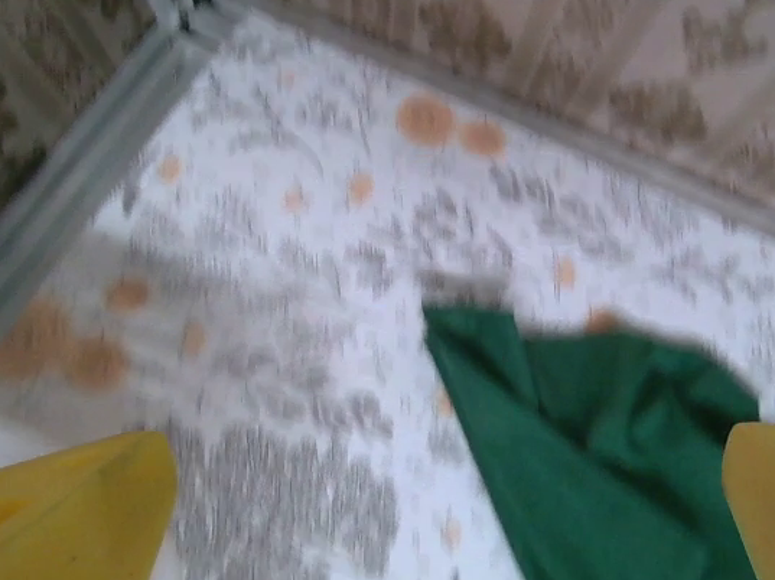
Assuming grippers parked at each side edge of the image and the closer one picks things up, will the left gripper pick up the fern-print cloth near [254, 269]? yes
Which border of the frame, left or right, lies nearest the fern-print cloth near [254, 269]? left
